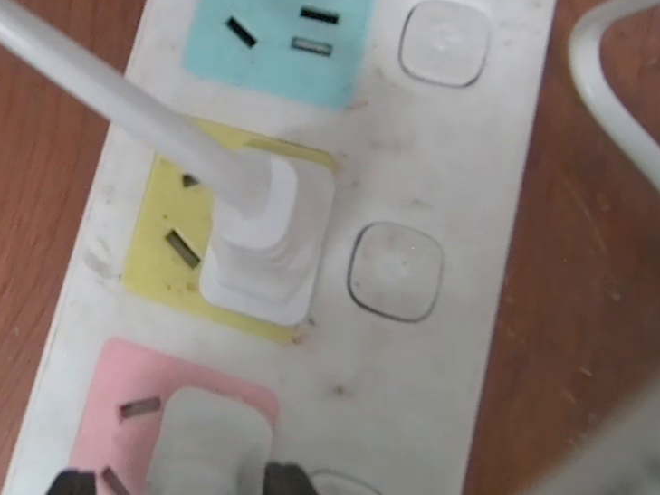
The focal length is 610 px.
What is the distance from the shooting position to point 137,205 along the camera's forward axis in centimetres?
11.2

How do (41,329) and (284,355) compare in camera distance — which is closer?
(284,355)

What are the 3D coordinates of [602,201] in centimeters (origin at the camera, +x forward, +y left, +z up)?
(14.9, -5.7, 1.1)

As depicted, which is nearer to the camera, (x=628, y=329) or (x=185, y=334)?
(x=185, y=334)

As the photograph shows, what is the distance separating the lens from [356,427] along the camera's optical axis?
115 millimetres

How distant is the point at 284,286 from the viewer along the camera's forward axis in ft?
0.363

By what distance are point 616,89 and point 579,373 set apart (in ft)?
0.193

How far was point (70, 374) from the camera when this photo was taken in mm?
111

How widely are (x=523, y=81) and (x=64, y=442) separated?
105 mm

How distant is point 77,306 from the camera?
0.112 meters

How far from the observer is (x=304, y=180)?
0.109 meters

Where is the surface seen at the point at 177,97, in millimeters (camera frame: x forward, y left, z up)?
(113, 30, 27)

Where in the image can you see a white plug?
(205, 472)

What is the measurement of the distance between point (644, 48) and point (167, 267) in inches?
4.61

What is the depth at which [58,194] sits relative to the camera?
139 millimetres

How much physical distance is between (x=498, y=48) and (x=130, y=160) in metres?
0.072

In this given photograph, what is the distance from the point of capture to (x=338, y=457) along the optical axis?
0.374 feet
